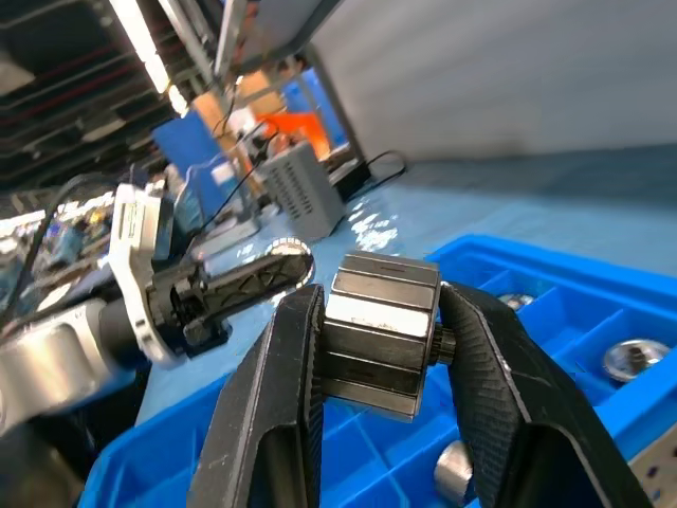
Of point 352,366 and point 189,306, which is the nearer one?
point 352,366

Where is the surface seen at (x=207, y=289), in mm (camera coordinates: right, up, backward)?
(-74, -21, -245)

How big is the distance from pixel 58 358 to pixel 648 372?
31.2 cm

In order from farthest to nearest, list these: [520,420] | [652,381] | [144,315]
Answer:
[144,315], [652,381], [520,420]

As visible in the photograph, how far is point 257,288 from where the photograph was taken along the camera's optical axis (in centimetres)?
24.7

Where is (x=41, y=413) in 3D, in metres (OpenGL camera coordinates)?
(-0.188, -0.102, -0.265)

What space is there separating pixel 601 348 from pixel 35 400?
33.6 centimetres

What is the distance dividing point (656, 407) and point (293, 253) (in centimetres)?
18.2

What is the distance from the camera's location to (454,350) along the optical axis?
3.45 inches

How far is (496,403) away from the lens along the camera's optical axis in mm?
66

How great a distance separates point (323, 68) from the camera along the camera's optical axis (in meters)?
1.204

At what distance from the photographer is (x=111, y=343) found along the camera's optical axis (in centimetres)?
26.5

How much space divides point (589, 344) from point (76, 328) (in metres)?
0.304

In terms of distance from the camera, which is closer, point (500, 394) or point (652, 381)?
point (500, 394)

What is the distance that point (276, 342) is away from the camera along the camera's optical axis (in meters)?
0.073

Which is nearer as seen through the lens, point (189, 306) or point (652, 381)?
point (652, 381)

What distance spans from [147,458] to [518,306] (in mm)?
298

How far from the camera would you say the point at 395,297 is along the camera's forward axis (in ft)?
0.291

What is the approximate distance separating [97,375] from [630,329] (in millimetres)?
321

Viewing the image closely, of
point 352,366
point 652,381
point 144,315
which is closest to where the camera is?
point 352,366

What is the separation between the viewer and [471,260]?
1.181ft

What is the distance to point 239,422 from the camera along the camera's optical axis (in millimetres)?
61

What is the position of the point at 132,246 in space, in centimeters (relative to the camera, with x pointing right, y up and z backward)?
(-12.2, 0.5, -25.2)
